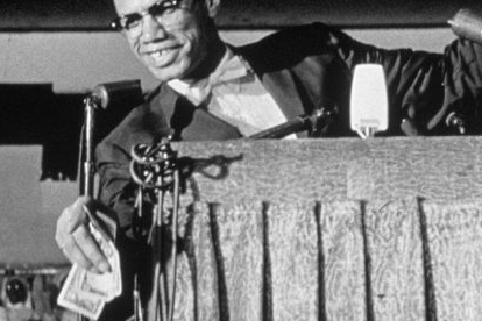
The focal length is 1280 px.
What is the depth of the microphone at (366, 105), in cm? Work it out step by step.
Edges: (369, 63), (369, 138)
True size across the line of sight ≈ 16.3 cm
Size in the image = 138 − 63 = 75 px
Depth = focal length × true size ÷ size in the image = 1280 × 16.3 ÷ 75 = 278.2 cm
